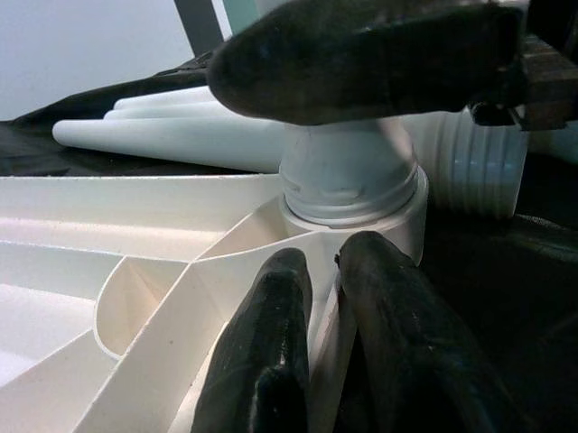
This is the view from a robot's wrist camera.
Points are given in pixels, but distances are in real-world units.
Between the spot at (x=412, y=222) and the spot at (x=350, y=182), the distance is 1.0 inches.
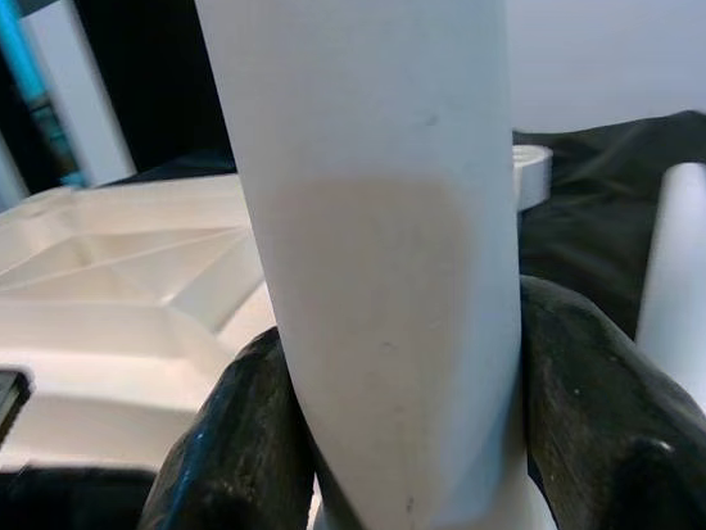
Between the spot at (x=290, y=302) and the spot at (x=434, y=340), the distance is 0.7 inches.
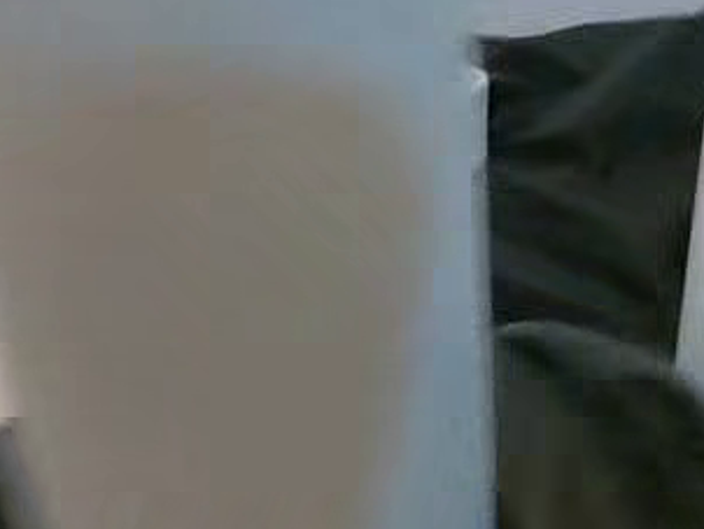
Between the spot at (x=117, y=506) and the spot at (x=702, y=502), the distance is 1.5 inches.
